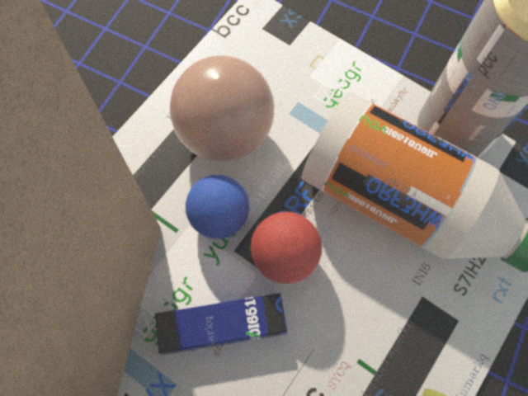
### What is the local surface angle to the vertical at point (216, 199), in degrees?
about 83 deg

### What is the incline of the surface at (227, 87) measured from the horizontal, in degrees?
about 10 deg

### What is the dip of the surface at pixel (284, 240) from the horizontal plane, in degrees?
about 8 deg

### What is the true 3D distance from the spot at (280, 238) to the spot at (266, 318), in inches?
about 2 inches

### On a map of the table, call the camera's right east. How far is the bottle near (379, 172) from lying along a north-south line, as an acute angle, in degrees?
about 61 deg

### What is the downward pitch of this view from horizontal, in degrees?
about 69 deg

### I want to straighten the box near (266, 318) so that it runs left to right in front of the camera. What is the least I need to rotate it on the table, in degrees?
about 9 deg

